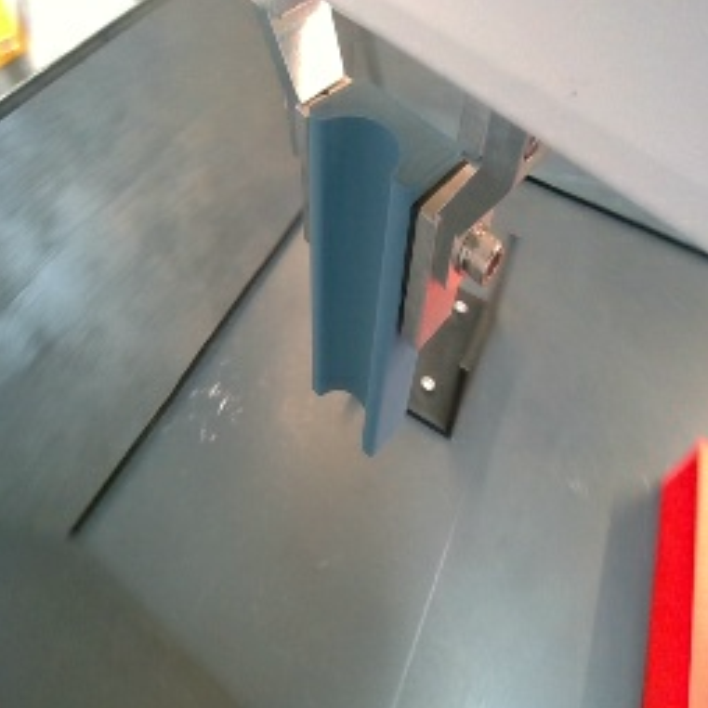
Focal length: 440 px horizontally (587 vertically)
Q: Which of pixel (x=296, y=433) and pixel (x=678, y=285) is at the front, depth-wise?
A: Pixel (x=296, y=433)
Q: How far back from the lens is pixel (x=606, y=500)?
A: 34.3 centimetres
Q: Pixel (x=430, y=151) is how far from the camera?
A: 11.2 centimetres
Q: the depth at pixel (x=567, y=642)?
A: 29.7 centimetres
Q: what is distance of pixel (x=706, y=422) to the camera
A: 37.4 centimetres
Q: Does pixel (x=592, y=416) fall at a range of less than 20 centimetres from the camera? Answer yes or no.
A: No
